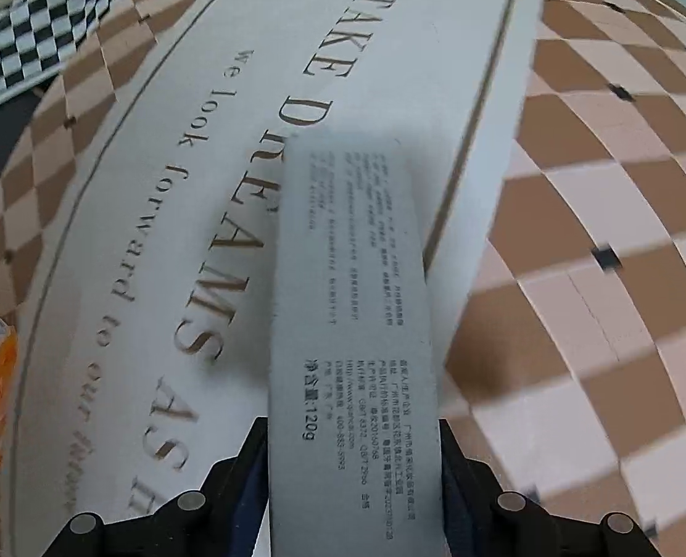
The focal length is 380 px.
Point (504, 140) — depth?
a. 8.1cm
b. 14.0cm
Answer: b.
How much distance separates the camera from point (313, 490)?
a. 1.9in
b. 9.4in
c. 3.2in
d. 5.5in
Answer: c.
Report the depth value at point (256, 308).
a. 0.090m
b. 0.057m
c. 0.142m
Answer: c.
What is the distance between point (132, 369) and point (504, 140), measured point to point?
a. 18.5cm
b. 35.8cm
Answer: a.
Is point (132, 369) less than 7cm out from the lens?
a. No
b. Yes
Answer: a.
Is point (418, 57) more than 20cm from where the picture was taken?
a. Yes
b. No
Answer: b.
